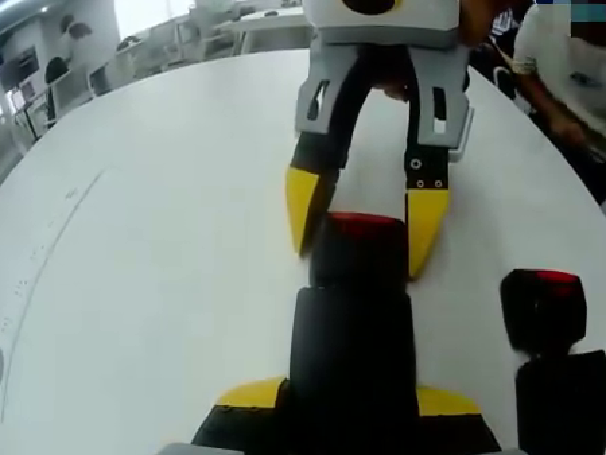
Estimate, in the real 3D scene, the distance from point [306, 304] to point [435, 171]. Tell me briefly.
The segment joining point [306, 304] and point [435, 171] has a length of 3.6 in.
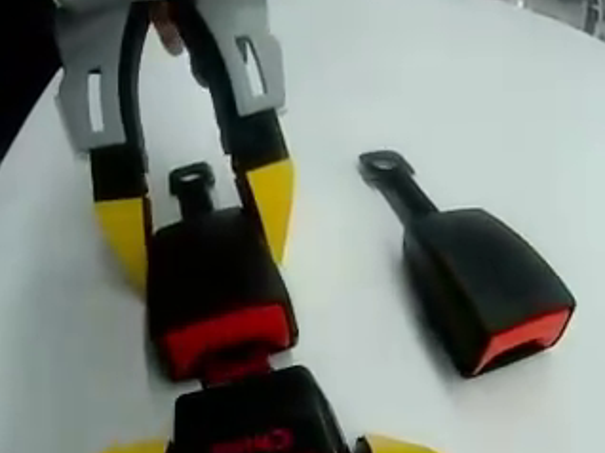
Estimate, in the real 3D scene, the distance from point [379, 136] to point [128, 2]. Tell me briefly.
The segment joining point [379, 136] and point [128, 2] has a length of 7.9 in.
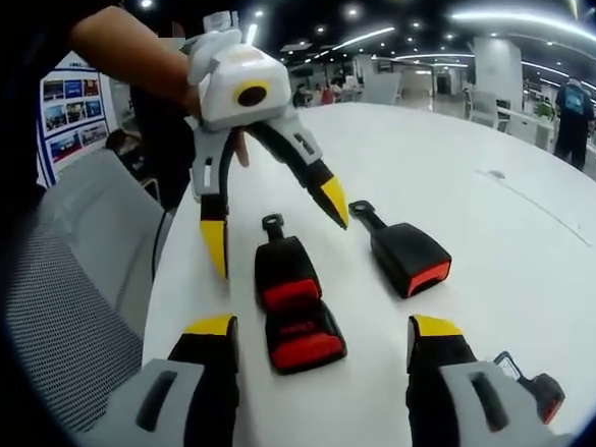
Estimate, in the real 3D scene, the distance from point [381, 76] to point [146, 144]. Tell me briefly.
The segment joining point [381, 76] and point [146, 144] has a length of 66.7 in.
